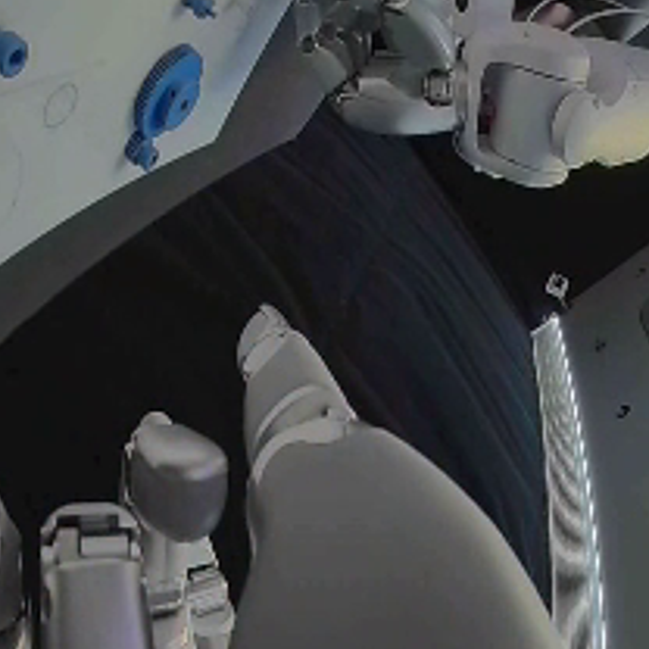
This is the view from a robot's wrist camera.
Please tell me the depth of pixel x=644, y=535 as seen from the camera.
[A] 0.60 m [B] 1.32 m [C] 2.88 m [D] 0.28 m
=> B
Camera distance of pixel x=538, y=416?
[A] 2.27 m [B] 7.37 m [C] 4.09 m [D] 1.26 m
=> A
Quick one: depth of pixel x=466, y=388?
[A] 1.21 m [B] 0.84 m [C] 0.59 m [D] 1.73 m
=> D
What is the distance between pixel x=478, y=469 and pixel x=569, y=288, measured point to point?
[A] 0.75 m [B] 2.74 m [C] 1.16 m [D] 1.78 m
=> D
Range to pixel x=569, y=288?
[A] 1.28 m [B] 0.59 m [C] 0.28 m [D] 2.74 m
=> D
